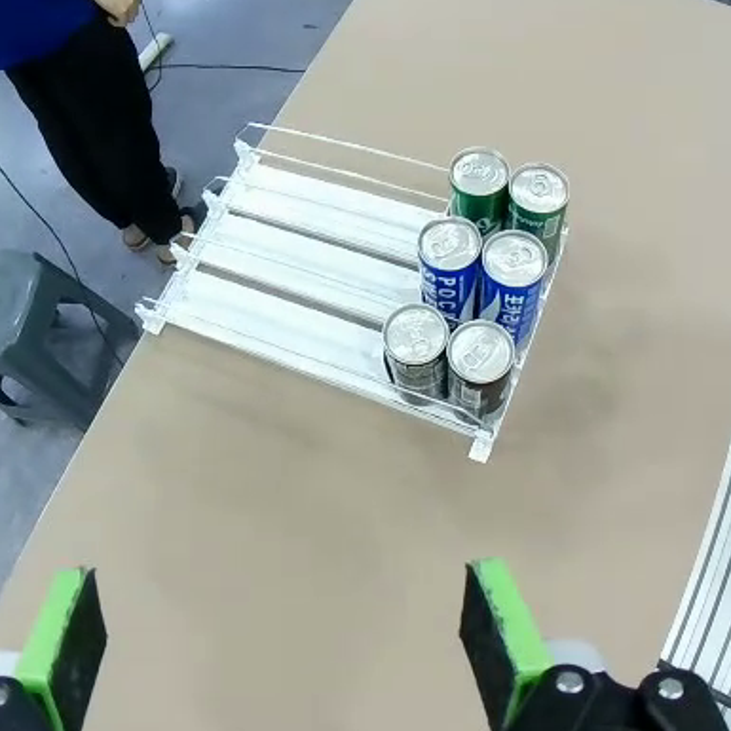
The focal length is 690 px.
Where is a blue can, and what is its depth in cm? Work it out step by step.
Pixel: (452, 243)
Opposite edges: (422, 272), (481, 272)
Apparent span = 481 - 422 = 59 px
Actual span ≈ 4.8 cm
Distance = focal length · actual span / apparent span = 690 · 4.8 / 59 = 56.1 cm
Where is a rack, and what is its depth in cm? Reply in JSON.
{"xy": [300, 262], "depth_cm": 70.6}
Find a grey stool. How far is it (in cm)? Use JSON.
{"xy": [4, 297], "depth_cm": 137.6}
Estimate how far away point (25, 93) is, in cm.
131.9
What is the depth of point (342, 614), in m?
0.570
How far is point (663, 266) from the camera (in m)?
0.619
